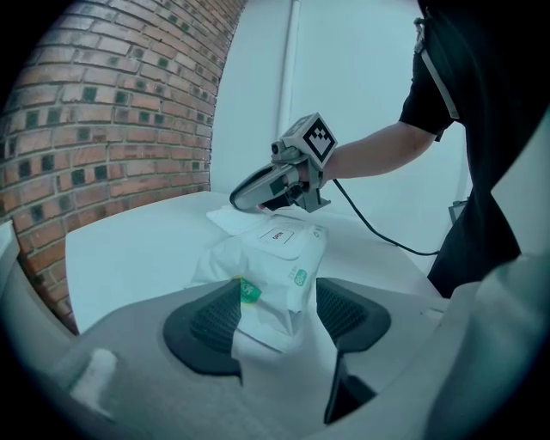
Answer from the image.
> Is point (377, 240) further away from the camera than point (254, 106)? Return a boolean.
false
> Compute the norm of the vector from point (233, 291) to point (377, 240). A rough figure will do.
41 cm
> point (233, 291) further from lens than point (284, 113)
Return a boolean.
false
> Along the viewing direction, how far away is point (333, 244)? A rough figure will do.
28 cm
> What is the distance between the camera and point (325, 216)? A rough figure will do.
47 cm
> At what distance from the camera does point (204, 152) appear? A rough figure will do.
58 cm
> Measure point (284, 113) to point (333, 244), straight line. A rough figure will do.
51 cm
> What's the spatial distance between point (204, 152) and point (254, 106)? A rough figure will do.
33 cm
